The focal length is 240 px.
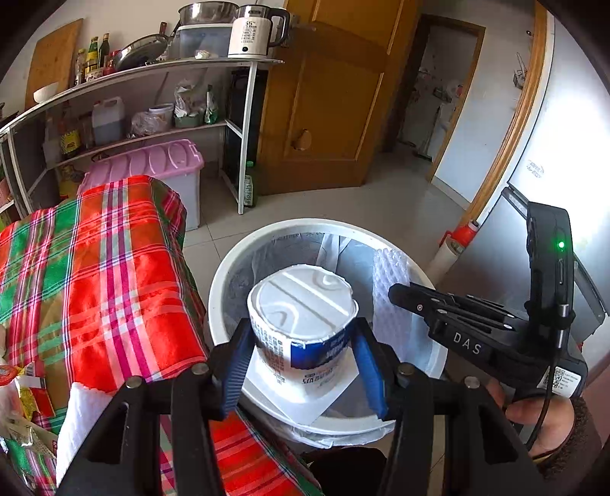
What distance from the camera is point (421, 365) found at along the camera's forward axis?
19.3 centimetres

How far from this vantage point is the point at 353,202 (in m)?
1.392

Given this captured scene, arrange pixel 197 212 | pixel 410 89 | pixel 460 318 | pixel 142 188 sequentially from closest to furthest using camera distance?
pixel 460 318, pixel 142 188, pixel 197 212, pixel 410 89

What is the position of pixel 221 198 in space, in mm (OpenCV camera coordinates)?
(-424, -339, 1162)

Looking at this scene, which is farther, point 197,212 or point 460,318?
point 197,212

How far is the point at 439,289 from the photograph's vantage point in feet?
2.220

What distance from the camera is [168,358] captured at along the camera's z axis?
14.4cm

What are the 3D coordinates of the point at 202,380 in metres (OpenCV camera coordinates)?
(-0.033, 0.039, 0.066)

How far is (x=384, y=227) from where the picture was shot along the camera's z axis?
1.269 m

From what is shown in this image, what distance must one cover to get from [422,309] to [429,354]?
3.16 inches

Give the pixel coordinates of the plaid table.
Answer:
[95,267]

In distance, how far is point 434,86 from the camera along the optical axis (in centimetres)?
211.8

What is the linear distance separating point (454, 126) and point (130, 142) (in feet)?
8.323

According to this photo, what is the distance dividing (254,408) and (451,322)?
0.146 metres

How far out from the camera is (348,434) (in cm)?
13.2

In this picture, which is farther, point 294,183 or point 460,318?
point 294,183

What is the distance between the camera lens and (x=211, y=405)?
5.9 cm

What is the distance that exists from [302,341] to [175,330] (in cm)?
12.8
